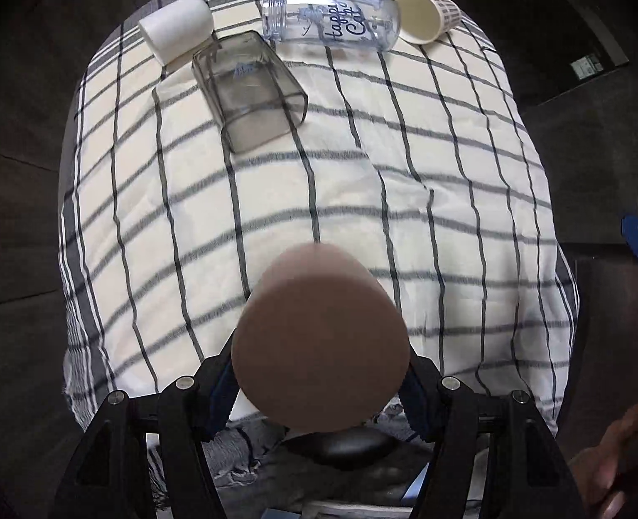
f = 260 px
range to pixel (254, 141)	0.19 meters
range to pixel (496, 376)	0.23 meters
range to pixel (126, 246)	0.18 meters
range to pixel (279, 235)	0.20 meters
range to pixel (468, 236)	0.22 meters
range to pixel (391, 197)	0.21 meters
